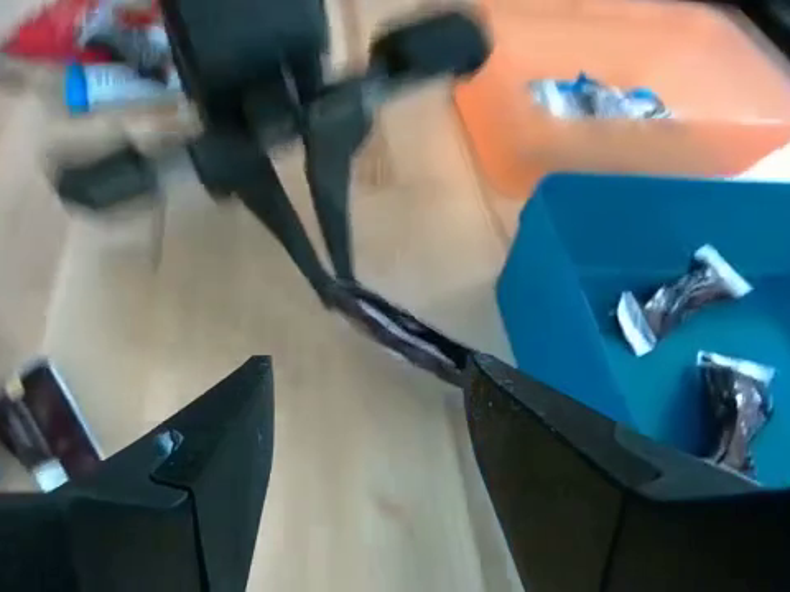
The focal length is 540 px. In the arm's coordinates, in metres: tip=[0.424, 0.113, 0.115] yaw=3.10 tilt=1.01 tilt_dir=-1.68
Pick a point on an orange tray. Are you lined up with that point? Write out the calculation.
Orange tray: pixel (670, 48)
Where the gripper would land if it went straight down: (328, 529)
Gap right in the picture ~ 0.243 m
Gap up in the picture ~ 0.323 m
Picture right, in the arm's axes = (cos(yaw), sin(yaw)) = (cos(3.10), sin(3.10)) = (-0.999, 0.042)
Picture up, in the arm's axes = (-sin(yaw), cos(yaw)) = (-0.042, -0.999)
Move = gap right * picture right + gap up * picture up = 0.243 * (-0.999, 0.042) + 0.323 * (-0.042, -0.999) = (-0.256, -0.312) m
Goal = tip + move = (0.424, 0.113) + (-0.256, -0.312) = (0.168, -0.199) m
Distance to move = sqrt((-0.256)**2 + (-0.312)**2) = 0.404 m
Lined up (within 0.02 m)? 0.404 >= 0.02, so no
